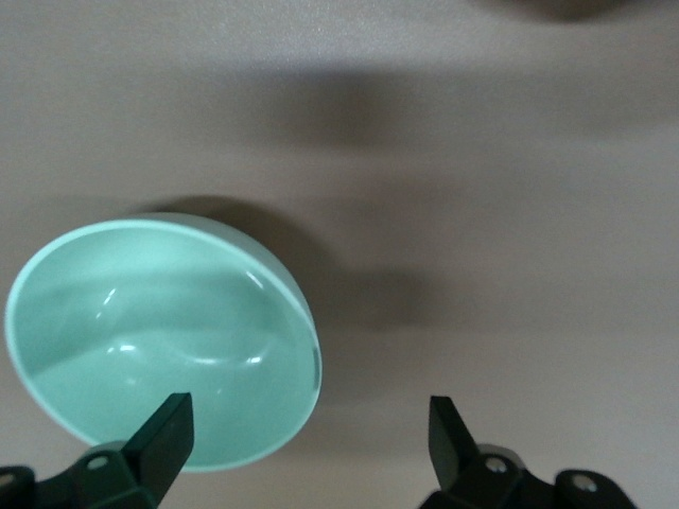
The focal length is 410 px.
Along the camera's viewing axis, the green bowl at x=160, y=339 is 22.2 cm out.
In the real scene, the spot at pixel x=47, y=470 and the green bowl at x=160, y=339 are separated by 16.8 cm, point to point.
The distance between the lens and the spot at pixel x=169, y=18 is 17.0 cm.
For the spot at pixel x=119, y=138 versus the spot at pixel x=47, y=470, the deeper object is the spot at pixel x=47, y=470.
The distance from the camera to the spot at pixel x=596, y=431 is 26.8 cm.
